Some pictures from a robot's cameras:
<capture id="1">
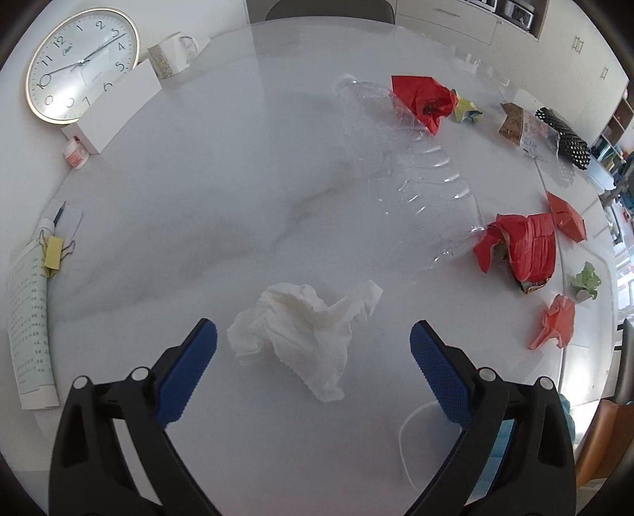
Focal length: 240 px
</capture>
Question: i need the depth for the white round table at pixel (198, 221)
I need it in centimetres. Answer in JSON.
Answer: {"value_cm": 19.6}

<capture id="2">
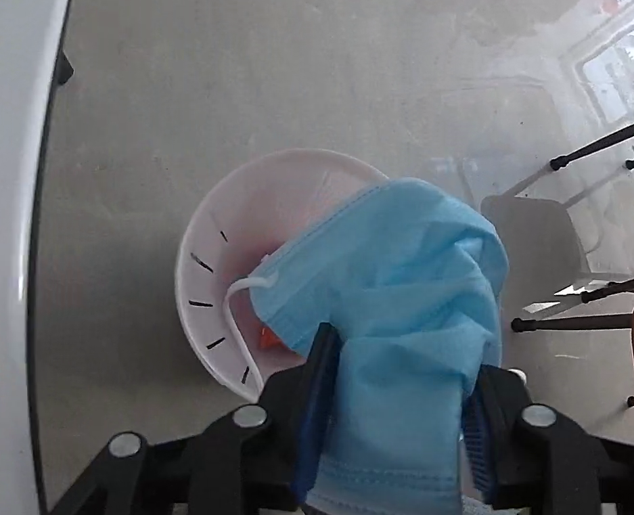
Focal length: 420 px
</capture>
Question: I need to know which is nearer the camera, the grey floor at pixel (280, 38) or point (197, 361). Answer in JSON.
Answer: {"value": "point (197, 361)"}

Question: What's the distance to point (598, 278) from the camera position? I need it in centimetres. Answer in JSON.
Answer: {"value_cm": 110.1}

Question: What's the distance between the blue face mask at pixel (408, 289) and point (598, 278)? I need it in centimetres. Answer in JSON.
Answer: {"value_cm": 132.1}

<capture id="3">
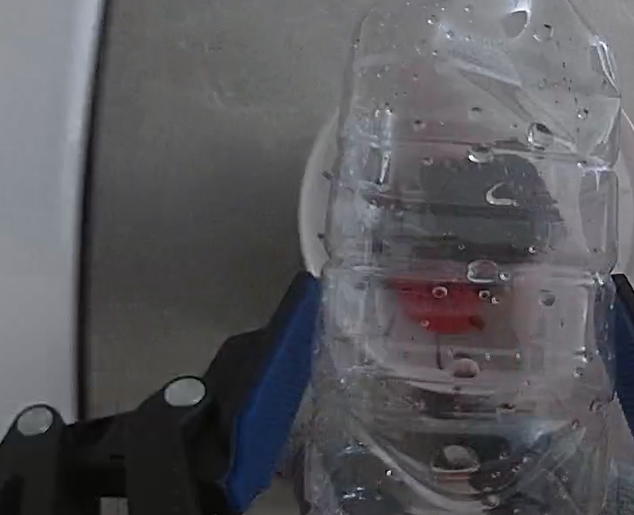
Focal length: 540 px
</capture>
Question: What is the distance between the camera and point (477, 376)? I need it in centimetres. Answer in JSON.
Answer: {"value_cm": 9.0}

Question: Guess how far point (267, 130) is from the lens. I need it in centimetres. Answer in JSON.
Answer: {"value_cm": 89.8}

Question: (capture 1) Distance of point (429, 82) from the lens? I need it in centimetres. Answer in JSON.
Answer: {"value_cm": 18.9}

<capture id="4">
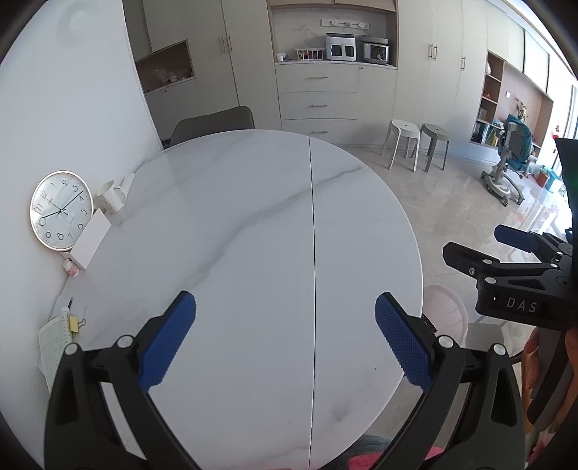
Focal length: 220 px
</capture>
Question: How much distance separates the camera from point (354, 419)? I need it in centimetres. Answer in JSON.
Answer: {"value_cm": 24.0}

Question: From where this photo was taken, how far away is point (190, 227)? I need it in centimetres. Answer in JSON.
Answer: {"value_cm": 54.1}

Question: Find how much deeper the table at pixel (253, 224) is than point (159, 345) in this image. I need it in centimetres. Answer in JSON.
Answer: {"value_cm": 45.3}

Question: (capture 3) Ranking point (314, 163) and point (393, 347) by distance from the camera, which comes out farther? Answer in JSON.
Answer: {"value": "point (314, 163)"}

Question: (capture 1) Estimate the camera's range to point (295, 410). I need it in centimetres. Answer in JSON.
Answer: {"value_cm": 13.7}

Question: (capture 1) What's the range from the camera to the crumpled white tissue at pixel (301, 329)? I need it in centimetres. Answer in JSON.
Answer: {"value_cm": 14.2}

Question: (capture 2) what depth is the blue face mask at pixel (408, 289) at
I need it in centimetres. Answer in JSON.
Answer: {"value_cm": 10.1}

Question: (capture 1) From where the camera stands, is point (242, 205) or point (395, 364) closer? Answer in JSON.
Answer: {"value": "point (395, 364)"}

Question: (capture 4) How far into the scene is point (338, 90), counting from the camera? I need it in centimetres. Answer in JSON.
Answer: {"value_cm": 176.9}

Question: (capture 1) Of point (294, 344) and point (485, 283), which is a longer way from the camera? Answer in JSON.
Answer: {"value": "point (485, 283)"}

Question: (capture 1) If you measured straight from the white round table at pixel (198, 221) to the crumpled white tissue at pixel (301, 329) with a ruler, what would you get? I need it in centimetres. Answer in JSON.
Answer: {"value_cm": 13.1}

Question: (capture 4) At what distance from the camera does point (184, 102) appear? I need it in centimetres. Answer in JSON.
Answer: {"value_cm": 186.2}

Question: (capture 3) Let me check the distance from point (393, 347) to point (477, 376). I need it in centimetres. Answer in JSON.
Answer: {"value_cm": 1.6}

